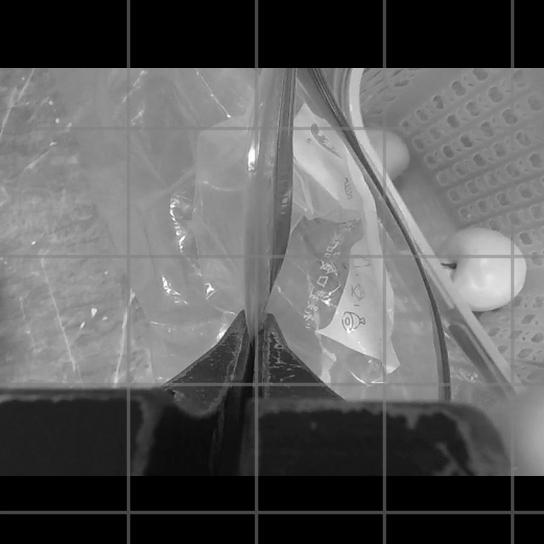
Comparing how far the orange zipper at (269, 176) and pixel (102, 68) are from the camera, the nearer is the orange zipper at (269, 176).
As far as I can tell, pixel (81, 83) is 35 cm from the camera.
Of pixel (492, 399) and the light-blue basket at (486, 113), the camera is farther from the light-blue basket at (486, 113).
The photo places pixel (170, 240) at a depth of 35 cm.
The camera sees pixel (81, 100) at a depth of 35 cm.
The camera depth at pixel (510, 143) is 35 cm.
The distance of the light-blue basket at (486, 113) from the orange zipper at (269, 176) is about 32 cm.
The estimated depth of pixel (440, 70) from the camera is 34 cm.
